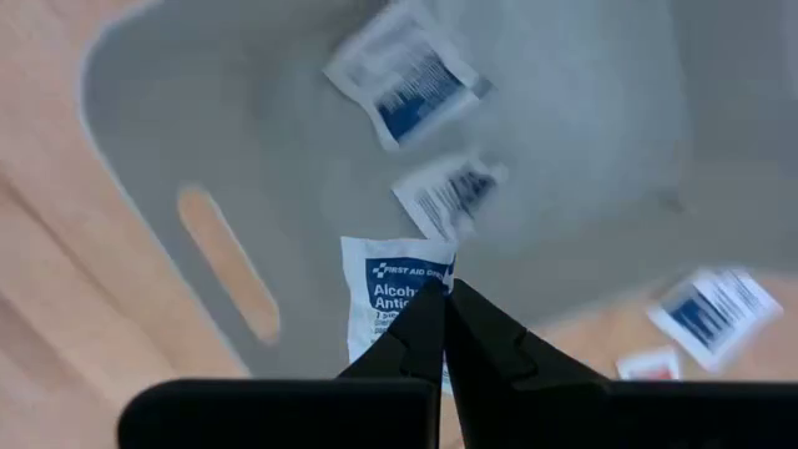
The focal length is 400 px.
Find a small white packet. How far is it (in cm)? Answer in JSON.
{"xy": [721, 307], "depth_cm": 20.8}
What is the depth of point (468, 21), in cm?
15.6
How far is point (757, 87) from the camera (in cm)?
16.5
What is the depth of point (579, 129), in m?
0.17
